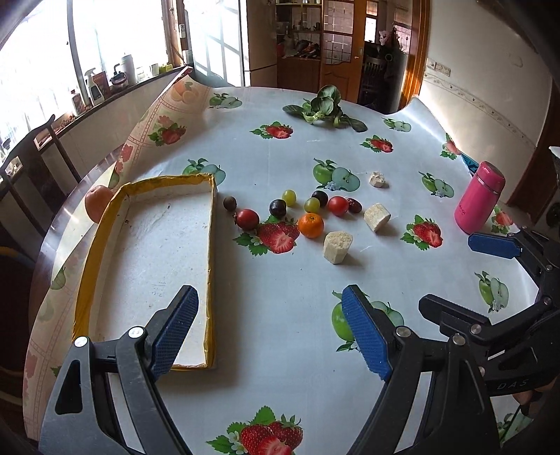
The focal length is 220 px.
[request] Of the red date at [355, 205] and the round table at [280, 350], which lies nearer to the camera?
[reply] The round table
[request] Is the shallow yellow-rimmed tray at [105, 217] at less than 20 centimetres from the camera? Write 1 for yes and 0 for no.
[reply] 0
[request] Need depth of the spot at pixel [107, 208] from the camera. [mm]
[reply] ~283 millimetres
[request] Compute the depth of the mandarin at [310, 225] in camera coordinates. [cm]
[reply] ~28.6 centimetres
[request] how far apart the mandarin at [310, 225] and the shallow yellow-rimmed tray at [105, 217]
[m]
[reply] ~0.321 metres
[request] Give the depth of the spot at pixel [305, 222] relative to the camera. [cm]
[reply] ~28.9 centimetres
